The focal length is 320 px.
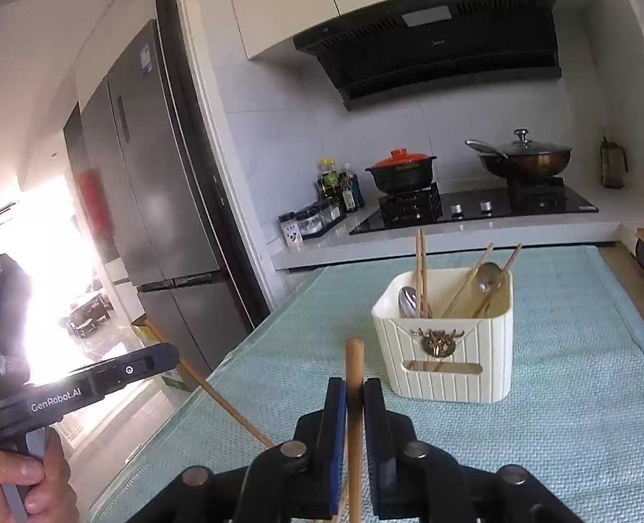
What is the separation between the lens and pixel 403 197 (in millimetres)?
1028

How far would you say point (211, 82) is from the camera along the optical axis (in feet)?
2.781

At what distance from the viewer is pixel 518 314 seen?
17.93 inches

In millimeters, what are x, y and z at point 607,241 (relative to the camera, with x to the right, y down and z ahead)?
(692, -79, 549)

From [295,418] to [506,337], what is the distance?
0.297 meters

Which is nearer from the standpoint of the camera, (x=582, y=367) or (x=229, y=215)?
(x=582, y=367)

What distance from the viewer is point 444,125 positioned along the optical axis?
3.766 ft

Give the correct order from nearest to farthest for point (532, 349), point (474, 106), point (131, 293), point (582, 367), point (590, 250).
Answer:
1. point (582, 367)
2. point (532, 349)
3. point (590, 250)
4. point (474, 106)
5. point (131, 293)

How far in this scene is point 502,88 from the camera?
0.971 m

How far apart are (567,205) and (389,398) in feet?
2.472

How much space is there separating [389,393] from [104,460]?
2.568m

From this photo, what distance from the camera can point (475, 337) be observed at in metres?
0.292

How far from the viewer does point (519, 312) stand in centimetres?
45.8

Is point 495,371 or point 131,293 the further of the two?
point 131,293

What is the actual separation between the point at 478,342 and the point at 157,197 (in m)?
1.215

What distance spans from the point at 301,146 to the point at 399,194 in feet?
1.602

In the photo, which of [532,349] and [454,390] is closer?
[454,390]

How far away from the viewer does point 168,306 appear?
1.412 m

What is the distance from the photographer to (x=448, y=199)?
1.093 metres

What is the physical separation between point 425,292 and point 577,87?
1186 millimetres

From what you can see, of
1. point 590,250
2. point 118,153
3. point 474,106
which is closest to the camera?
point 590,250

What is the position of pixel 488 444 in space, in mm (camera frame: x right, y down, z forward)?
(175, 191, 262)

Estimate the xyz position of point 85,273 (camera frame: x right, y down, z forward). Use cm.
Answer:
(-349.7, 3.6, 375.6)
